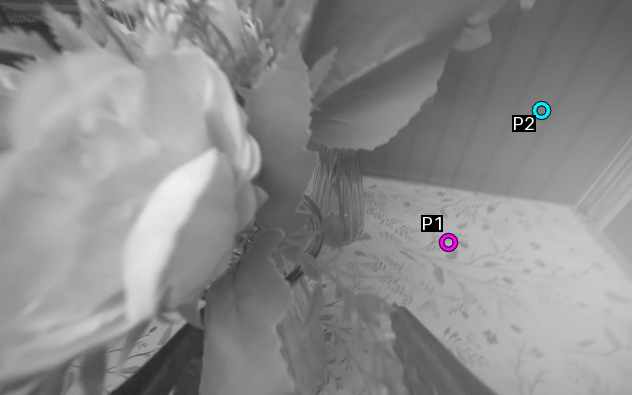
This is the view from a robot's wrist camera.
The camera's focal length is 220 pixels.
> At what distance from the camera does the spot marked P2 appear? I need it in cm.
Approximately 42.5 centimeters.
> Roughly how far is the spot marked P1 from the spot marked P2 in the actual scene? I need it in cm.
roughly 30.5 centimeters
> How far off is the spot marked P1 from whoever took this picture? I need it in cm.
About 40.1 centimeters.
